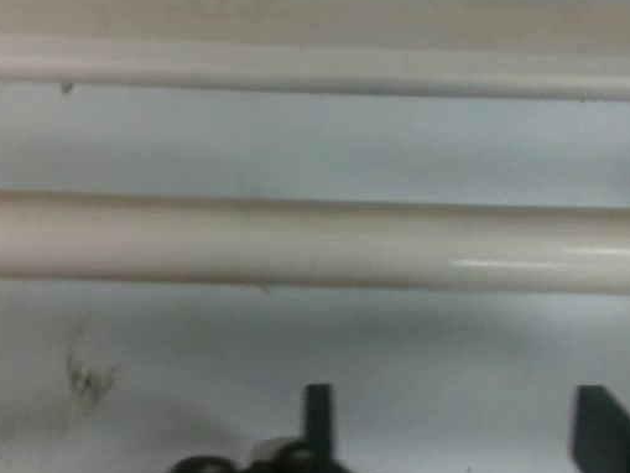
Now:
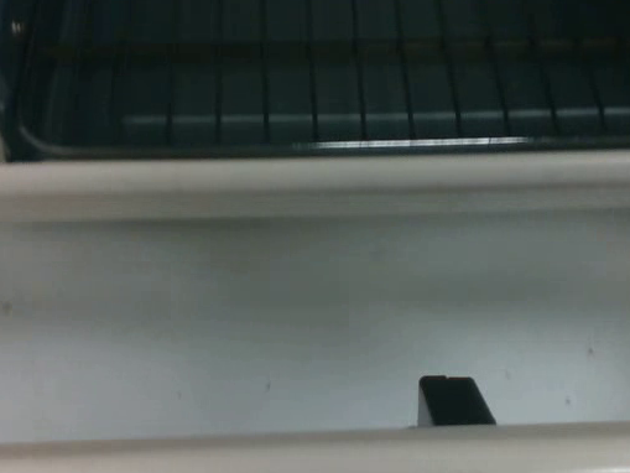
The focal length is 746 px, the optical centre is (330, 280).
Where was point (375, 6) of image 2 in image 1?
out of view
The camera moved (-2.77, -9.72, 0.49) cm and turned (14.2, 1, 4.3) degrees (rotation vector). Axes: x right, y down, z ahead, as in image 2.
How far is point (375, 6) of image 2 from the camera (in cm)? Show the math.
Same point in image 1: out of view, so can't triangulate
Depth by eye: about 44.3 cm
